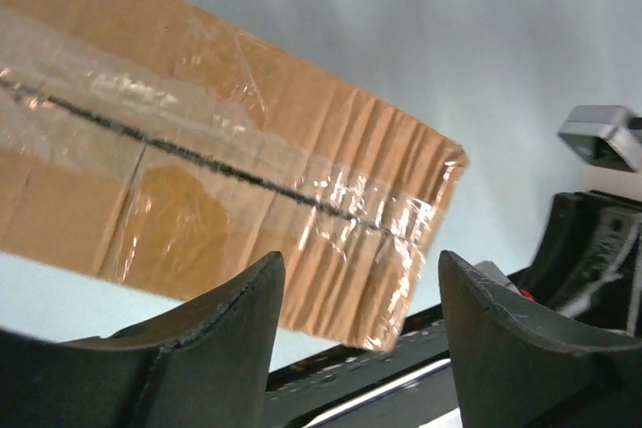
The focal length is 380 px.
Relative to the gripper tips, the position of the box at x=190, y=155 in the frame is higher.
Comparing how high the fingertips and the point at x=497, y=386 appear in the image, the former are higher.
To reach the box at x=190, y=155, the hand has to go left.
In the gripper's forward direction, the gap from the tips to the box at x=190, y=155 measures 0.06 m.
